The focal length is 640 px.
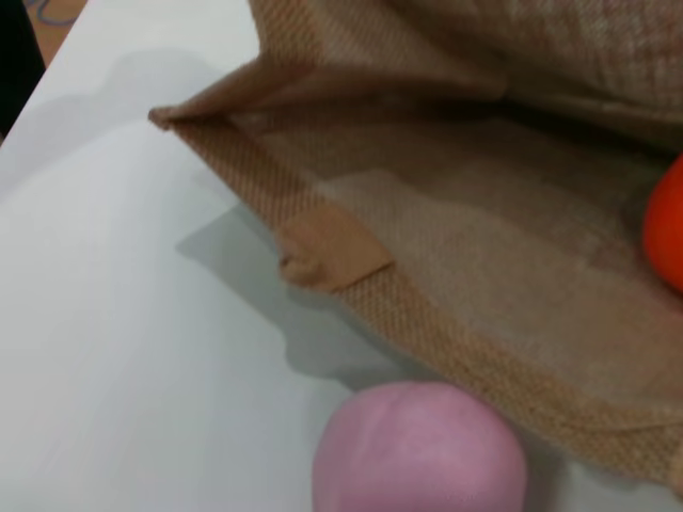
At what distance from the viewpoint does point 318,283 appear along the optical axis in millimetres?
216

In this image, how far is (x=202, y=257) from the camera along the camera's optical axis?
279 millimetres

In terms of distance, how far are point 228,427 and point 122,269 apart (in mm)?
93

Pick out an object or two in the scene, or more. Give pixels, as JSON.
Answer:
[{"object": "peach", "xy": [422, 453]}]

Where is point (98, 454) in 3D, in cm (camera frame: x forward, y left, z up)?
(21.6, 8.3, -6.5)

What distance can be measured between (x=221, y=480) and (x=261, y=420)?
24 mm

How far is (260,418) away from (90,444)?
57 millimetres

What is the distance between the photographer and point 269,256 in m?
0.279

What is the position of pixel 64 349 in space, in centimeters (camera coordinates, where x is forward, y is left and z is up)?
(24.6, 10.7, -3.5)

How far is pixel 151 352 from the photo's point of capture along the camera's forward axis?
0.803 feet

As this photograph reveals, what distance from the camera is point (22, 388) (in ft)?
0.769

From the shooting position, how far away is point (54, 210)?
0.994 feet

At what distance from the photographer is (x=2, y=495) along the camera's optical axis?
0.206 metres

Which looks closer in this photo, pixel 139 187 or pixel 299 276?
pixel 299 276

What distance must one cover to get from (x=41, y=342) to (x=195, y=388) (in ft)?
0.217

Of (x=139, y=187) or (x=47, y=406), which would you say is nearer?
(x=47, y=406)

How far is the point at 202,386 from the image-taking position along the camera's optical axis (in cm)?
23.3
